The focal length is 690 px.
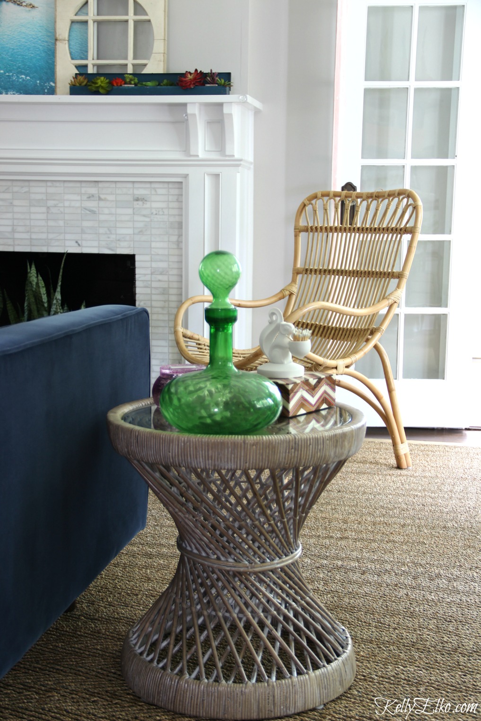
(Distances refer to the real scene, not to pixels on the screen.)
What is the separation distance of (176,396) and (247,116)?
7.68ft

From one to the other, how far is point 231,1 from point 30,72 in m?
1.00

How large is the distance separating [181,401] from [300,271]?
6.00 feet

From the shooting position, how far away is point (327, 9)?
309cm

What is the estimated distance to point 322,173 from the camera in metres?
3.21

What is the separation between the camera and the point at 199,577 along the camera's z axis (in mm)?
1255

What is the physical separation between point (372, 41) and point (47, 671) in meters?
2.78

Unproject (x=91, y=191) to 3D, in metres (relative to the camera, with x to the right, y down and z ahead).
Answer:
(-0.70, -0.79, 3.22)

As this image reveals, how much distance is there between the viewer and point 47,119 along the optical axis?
316 cm

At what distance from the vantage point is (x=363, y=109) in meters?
3.06

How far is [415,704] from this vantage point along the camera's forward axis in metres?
1.21

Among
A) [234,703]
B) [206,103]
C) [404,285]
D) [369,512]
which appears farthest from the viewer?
[206,103]

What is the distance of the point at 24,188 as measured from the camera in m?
3.27

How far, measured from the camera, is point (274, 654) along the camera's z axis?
1199mm

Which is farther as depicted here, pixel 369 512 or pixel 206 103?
pixel 206 103

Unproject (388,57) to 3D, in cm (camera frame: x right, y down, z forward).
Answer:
(65, -133, 301)

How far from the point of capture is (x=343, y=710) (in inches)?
47.0

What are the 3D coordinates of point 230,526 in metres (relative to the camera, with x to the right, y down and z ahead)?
(-0.02, 0.28, 1.15)

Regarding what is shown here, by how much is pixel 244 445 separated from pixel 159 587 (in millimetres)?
729

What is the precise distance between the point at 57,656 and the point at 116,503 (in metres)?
0.33

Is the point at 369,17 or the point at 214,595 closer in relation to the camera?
the point at 214,595

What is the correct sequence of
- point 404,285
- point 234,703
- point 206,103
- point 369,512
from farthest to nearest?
point 206,103 → point 404,285 → point 369,512 → point 234,703

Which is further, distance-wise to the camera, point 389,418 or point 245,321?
point 245,321
